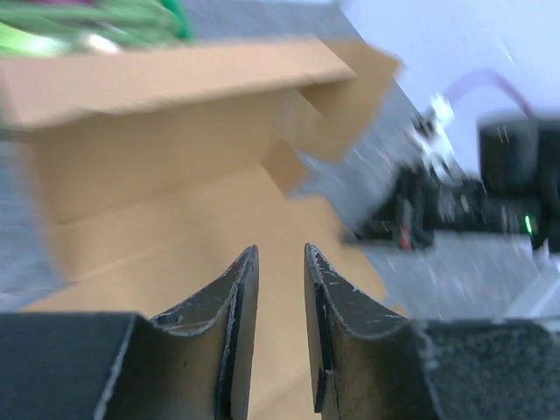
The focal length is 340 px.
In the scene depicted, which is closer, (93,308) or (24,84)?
(24,84)

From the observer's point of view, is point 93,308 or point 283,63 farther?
point 93,308

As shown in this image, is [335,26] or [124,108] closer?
[124,108]

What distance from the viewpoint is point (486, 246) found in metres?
0.576

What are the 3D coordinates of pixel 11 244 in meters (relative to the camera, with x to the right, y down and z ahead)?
(-0.242, 0.030, 0.300)

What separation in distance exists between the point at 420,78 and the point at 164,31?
1.786ft

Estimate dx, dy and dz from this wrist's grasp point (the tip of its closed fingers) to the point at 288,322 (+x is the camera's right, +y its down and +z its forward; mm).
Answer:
(5, 101, 222)

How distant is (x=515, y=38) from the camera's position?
57.6 centimetres

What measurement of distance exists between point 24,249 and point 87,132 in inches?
5.42

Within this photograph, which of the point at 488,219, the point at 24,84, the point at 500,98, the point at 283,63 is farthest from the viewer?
the point at 500,98

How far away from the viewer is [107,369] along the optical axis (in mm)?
31

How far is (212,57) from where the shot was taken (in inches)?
9.67

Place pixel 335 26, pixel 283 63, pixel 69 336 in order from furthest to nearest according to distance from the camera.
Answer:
pixel 335 26
pixel 283 63
pixel 69 336

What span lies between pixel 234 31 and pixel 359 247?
1.330 feet

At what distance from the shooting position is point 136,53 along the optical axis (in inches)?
8.64

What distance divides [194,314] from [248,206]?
1.129 ft

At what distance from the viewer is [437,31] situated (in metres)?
0.668

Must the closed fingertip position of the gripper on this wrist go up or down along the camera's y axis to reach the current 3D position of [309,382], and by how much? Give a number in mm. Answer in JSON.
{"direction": "down", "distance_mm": 157}

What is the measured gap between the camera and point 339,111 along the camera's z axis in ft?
1.290

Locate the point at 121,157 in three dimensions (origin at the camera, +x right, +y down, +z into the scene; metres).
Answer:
(-0.140, -0.046, 0.291)

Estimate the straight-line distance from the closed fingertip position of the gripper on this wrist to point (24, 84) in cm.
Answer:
16.5

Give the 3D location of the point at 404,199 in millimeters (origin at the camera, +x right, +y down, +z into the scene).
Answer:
(135, -13, 387)

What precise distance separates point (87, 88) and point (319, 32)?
23.15 inches

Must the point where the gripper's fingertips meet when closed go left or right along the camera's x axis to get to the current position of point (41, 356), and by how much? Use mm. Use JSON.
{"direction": "left", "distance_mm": 21}

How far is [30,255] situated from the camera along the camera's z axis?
0.991 ft

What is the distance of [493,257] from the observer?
1.874ft

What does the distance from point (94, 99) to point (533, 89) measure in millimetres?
670
